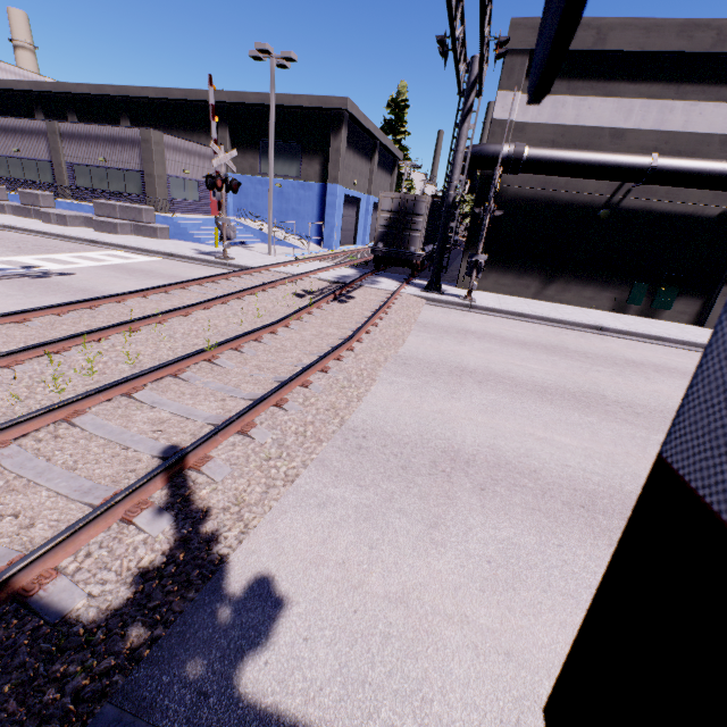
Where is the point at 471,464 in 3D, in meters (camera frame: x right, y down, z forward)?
(1.59, 1.47, 5.33)

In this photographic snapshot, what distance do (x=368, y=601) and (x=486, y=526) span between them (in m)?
1.72

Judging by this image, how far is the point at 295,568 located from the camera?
347 cm

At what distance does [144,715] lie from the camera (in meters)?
2.38

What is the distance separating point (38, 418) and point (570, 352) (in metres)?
12.5

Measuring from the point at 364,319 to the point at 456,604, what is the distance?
29.4ft

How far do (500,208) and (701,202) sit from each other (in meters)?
7.91

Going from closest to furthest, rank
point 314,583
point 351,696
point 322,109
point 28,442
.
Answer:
point 351,696 < point 314,583 < point 28,442 < point 322,109

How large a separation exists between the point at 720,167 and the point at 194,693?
20620mm

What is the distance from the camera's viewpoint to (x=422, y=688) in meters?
2.69

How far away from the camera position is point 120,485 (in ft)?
12.9

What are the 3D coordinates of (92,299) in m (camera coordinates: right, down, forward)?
(-6.96, -1.65, 9.34)

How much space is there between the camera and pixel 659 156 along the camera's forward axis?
14.1m

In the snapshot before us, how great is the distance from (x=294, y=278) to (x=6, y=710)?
14.7 m

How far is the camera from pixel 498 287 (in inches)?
727

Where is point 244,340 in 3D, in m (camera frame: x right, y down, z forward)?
(-2.73, -0.54, 8.36)

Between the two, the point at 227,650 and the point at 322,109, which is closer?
the point at 227,650

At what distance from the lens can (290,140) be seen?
2928 cm

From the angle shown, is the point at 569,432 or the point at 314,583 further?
the point at 569,432

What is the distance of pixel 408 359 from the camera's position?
29.7 ft

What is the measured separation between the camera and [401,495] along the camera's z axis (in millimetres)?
4547

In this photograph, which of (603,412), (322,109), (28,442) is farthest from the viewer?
(322,109)
